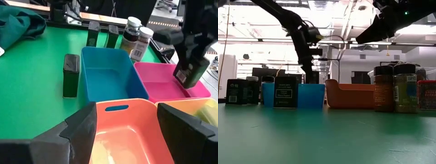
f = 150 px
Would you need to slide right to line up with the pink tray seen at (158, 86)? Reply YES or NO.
YES
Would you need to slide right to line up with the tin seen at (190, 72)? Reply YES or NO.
YES
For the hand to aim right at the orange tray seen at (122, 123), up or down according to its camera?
Down
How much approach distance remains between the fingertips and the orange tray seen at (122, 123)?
~16.6cm
